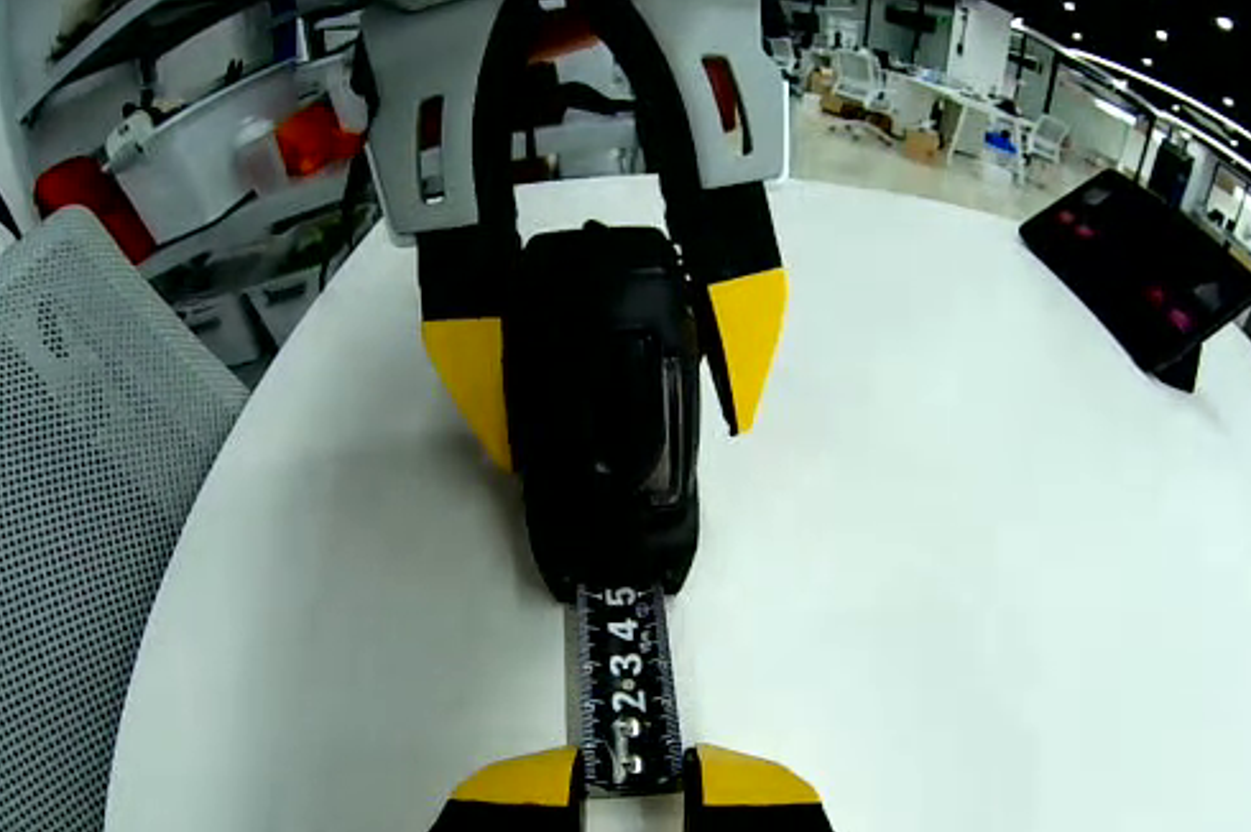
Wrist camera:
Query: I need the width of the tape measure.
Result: Roughly 0.9 in.
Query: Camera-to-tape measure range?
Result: Roughly 5.1 in.
